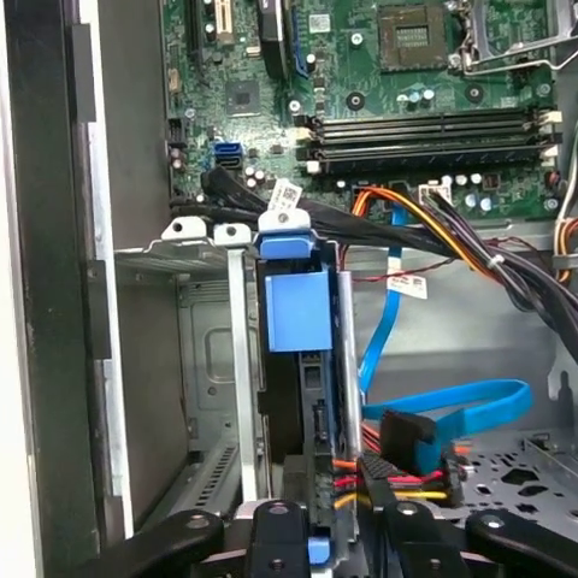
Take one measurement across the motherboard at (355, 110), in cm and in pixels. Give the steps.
Real size ~ 23.8 cm
Edges: (169, 110), (553, 110)
Size in pixels = 553 - 169 = 384 px
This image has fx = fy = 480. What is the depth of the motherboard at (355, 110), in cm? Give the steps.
Distance from the camera = focal length * real size / size in pixels = 480 * 23.8 / 384 = 29.8 cm
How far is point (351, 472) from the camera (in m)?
0.165
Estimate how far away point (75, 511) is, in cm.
14.8
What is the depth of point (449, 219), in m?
0.256
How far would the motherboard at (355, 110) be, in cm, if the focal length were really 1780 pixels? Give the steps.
Distance from the camera = focal length * real size / size in pixels = 1780 * 23.8 / 384 = 110.3 cm
